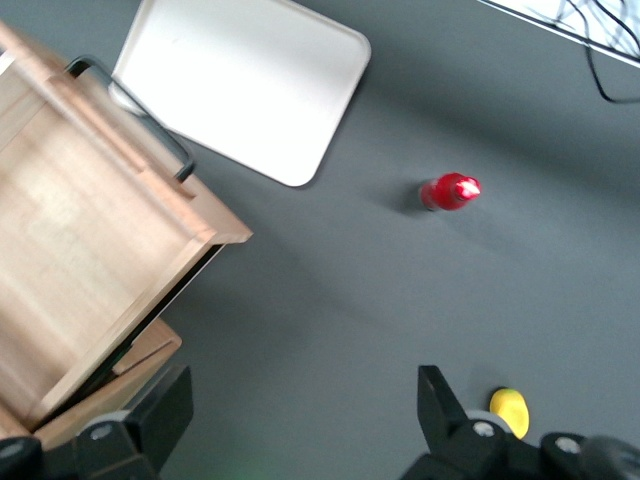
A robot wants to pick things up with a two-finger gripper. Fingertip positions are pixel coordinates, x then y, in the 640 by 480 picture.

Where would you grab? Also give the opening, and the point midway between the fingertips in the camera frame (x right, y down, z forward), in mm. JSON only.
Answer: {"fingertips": [[451, 167], [461, 212]], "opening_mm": 58, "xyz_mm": [168, -64, 491]}

